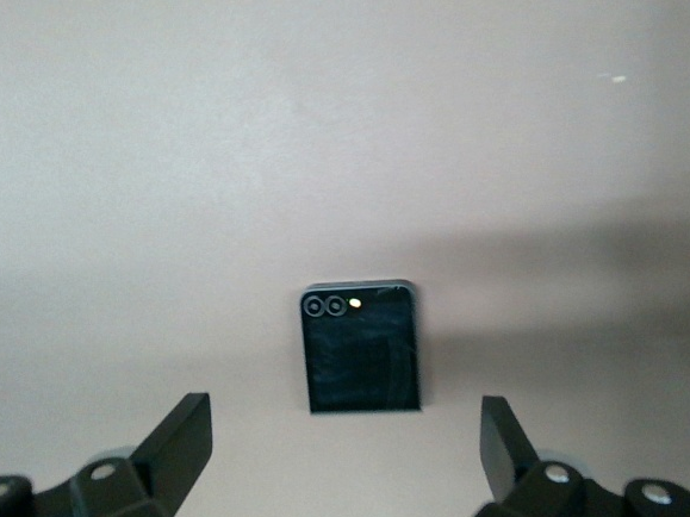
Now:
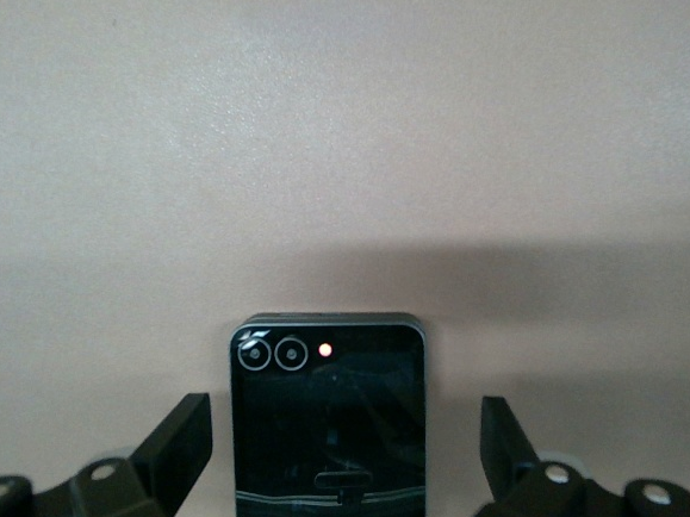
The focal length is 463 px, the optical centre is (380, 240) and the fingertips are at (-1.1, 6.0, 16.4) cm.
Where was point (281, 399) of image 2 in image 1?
[331, 333]
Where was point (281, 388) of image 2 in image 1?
[331, 326]
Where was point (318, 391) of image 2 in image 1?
[353, 328]
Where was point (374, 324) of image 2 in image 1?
[383, 286]
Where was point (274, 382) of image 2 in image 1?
[327, 323]
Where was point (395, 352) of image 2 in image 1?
[398, 302]
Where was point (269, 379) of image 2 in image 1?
[324, 321]
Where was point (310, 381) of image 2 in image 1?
[348, 322]
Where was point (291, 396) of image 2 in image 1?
[336, 331]
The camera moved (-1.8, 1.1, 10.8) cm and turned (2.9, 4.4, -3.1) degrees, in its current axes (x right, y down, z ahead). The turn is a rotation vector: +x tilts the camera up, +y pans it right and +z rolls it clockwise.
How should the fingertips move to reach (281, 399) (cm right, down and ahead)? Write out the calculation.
In image 1: (331, 333)
Lens distortion: small
Without the rotation = (331, 333) rotated by (-2.9, -4.4, 3.1) degrees = (288, 355)
Disparity in y = 355 - 399 = -44 px
Pixels from centre = 355 - 240 = 115 px
Depth = (focal length * move down - pixels from centre * move ahead) / disparity = (463 * 1.1 - 115 * 10.8) / (-44) = (509.3 - 1242) / (-44) = -732.7 / (-44) = 16.7 cm
Right of the camera = (x - centre x) * depth / focal length = (281 - 380) * 16.7 / 463 = -3.6 cm
Down from the camera = (y - centre y) * depth / focal length = (399 - 240) * 16.7 / 463 = 5.7 cm
Offset = (right, down, depth) - fingertips = (-3.6, 5.7, 16.7) - (-1.1, 6.0, 16.4) = (-2.5, -0.3, 0.3) cm
Between the fingers? maybe
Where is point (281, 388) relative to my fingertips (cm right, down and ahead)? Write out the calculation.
In image 1: (331, 326)
Lens distortion: small
Without the rotation = (331, 326) rotated by (-2.9, -4.4, 3.1) degrees = (289, 348)
Disparity in y = 348 - 388 = -40 px
Pixels from centre = 348 - 240 = 108 px
Depth = (focal length * move down - pixels from centre * move ahead) / disparity = (463 * 1.1 - 108 * 10.8) / (-40) = (509.3 - 1166.4) / (-40) = -657.1 / (-40) = 16.4 cm
Right of the camera = (x - centre x) * depth / focal length = (281 - 380) * 16.4 / 463 = -3.5 cm
Down from the camera = (y - centre y) * depth / focal length = (388 - 240) * 16.4 / 463 = 5.2 cm
Offset = (right, down, depth) - fingertips = (-3.5, 5.2, 16.4) - (-1.1, 6.0, 16.4) = (-2.4, -0.8, 0.0) cm
Between the fingers? maybe
